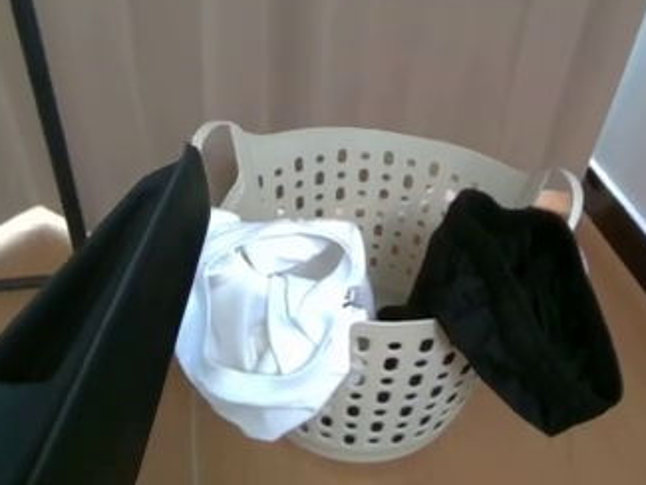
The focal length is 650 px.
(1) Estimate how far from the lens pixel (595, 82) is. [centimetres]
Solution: 119.3cm
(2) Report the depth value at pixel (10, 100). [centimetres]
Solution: 109.5cm
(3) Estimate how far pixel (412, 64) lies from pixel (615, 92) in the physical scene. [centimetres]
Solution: 42.3cm
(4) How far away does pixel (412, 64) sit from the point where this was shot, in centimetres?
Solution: 113.3cm
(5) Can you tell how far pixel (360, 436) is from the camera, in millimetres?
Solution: 798mm
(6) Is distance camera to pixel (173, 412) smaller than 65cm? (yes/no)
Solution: No
